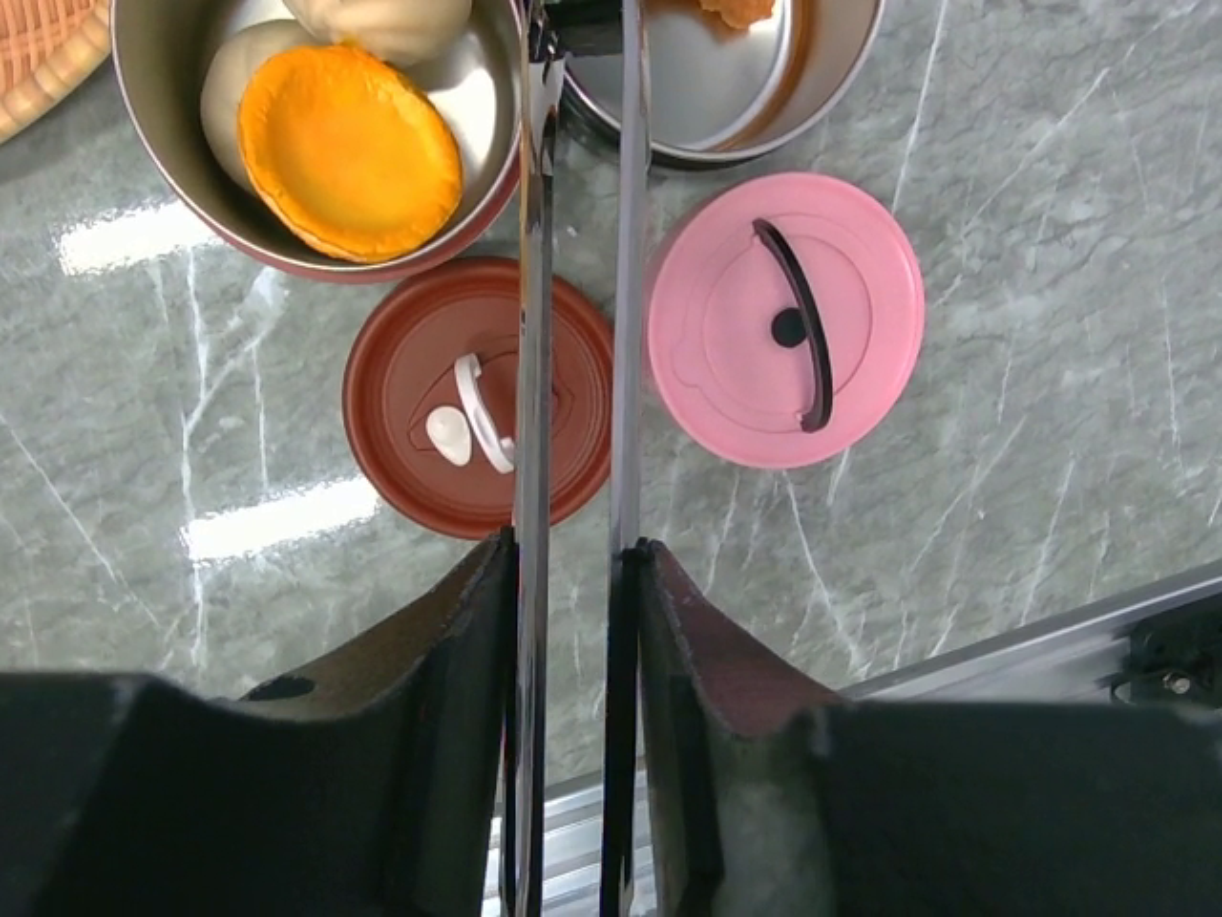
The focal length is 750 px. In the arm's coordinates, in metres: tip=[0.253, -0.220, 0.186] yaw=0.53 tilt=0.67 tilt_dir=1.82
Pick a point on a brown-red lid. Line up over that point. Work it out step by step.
Brown-red lid: at (455, 310)
Going straight down, the gripper lands at: (512, 412)
Error right in the image ≈ -0.022 m
Error up in the image ≈ 0.040 m
Image right, in the arm's axes = (cos(yaw), sin(yaw)) = (cos(0.53), sin(0.53)) = (0.863, 0.506)
Image up, in the arm's axes = (-sin(yaw), cos(yaw)) = (-0.506, 0.863)
Move = error right × image right + error up × image up = -0.022 × (0.863, 0.506) + 0.040 × (-0.506, 0.863) = (-0.039, 0.023) m
Target = tip + move = (0.253, -0.220) + (-0.039, 0.023) = (0.214, -0.197) m
Distance to move = √((-0.039)² + 0.023²) = 0.045 m
Lined up before the move (within 0.02 m)? 0.045 ≥ 0.02, so no
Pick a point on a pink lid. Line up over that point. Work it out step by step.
Pink lid: at (736, 373)
Going straight down, the gripper lands at: (512, 412)
Error right in the image ≈ 0.092 m
Error up in the image ≈ 0.015 m
Image right, in the arm's axes = (cos(yaw), sin(yaw)) = (cos(0.53), sin(0.53)) = (0.863, 0.506)
Image up, in the arm's axes = (-sin(yaw), cos(yaw)) = (-0.506, 0.863)
Move = error right × image right + error up × image up = 0.092 × (0.863, 0.506) + 0.015 × (-0.506, 0.863) = (0.072, 0.059) m
Target = tip + move = (0.253, -0.220) + (0.072, 0.059) = (0.325, -0.161) m
Distance to move = √(0.072² + 0.059²) = 0.093 m
Lined up before the move (within 0.02 m)? 0.093 ≥ 0.02, so no
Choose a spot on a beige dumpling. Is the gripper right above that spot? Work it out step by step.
Beige dumpling: at (405, 33)
Going straight down, the gripper lands at: (512, 412)
Error right in the image ≈ -0.034 m
Error up in the image ≈ 0.121 m
Image right, in the arm's axes = (cos(yaw), sin(yaw)) = (cos(0.53), sin(0.53)) = (0.863, 0.506)
Image up, in the arm's axes = (-sin(yaw), cos(yaw)) = (-0.506, 0.863)
Move = error right × image right + error up × image up = -0.034 × (0.863, 0.506) + 0.121 × (-0.506, 0.863) = (-0.091, 0.087) m
Target = tip + move = (0.253, -0.220) + (-0.091, 0.087) = (0.162, -0.133) m
Distance to move = √((-0.091)² + 0.087²) = 0.126 m
Lined up (within 0.02 m)? 0.126 ≥ 0.02, so no
